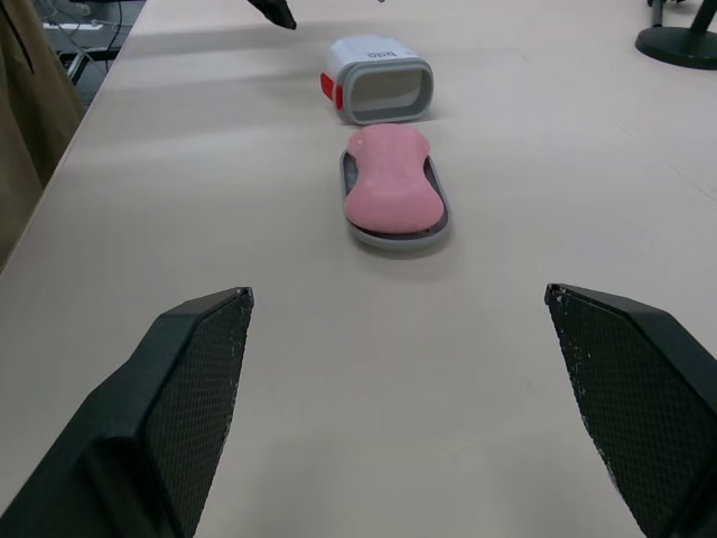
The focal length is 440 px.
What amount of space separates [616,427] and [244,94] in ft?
1.153

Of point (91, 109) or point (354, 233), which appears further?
point (91, 109)

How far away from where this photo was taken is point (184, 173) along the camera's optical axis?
273mm

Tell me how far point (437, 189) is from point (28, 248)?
0.217 m

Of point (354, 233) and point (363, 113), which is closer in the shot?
point (354, 233)

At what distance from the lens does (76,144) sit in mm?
301

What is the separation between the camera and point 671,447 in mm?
64

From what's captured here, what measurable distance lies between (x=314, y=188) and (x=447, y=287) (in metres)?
0.104

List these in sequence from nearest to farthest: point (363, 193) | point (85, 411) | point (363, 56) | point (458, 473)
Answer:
point (85, 411) < point (458, 473) < point (363, 193) < point (363, 56)

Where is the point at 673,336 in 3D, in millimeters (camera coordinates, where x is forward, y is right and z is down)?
(69, 49, 10)

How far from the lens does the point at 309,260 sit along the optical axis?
218 mm

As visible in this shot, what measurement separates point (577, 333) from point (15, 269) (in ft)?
0.808

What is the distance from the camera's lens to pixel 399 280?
8.24 inches

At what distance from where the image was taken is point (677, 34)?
44.1 centimetres

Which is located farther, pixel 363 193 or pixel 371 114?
pixel 371 114

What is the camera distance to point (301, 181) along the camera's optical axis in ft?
0.877

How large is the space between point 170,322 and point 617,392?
0.078 meters

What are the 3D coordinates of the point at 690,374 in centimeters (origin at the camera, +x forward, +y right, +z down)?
(6.2, 4.6, 1.5)

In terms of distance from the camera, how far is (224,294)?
94mm

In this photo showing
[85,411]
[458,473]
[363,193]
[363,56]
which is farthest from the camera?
[363,56]

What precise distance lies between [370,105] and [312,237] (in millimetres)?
138

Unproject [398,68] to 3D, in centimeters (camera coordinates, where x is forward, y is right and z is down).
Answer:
(29.9, 2.4, -13.7)

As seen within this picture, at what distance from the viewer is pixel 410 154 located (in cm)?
24.0
